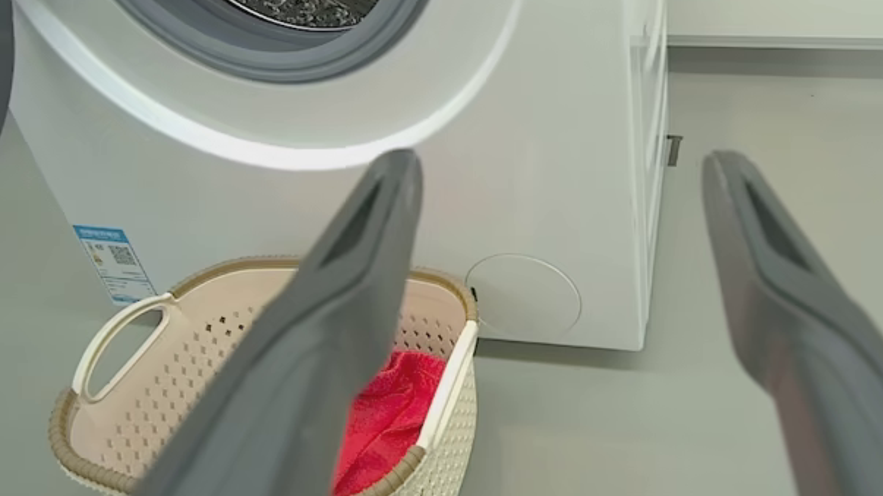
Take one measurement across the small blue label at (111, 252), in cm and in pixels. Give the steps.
Real span ≈ 9.0 cm
Edges: (98, 227), (136, 300)
Span in the image = √((136 − 98)² + (300 − 227)²) = 82 px
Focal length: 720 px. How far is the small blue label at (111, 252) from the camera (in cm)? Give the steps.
Depth = focal length × real span ÷ span in the image = 720 × 9.0 ÷ 82 = 79.0 cm
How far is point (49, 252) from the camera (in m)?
0.947
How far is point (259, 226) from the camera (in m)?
0.676
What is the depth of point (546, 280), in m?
0.646
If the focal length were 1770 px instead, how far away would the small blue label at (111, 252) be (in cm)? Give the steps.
Depth = focal length × real span ÷ span in the image = 1770 × 9.0 ÷ 82 = 194.3 cm
